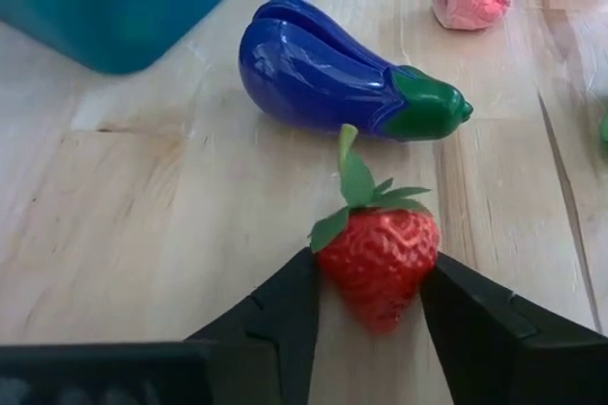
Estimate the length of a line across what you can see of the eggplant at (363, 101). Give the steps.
Real span ~ 6.5 cm
Edges: (244, 33), (430, 140)
Span in the image = sqrt((430 - 244)**2 + (140 - 33)**2) = 215 px
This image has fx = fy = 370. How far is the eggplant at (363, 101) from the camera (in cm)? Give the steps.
Distance from the camera = focal length * real span / span in the image = 370 * 6.5 / 215 = 11.2 cm
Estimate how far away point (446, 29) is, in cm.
15.6
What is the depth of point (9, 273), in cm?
10.7
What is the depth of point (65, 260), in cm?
10.9
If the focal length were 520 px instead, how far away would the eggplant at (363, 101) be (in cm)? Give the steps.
Distance from the camera = focal length * real span / span in the image = 520 * 6.5 / 215 = 15.7 cm
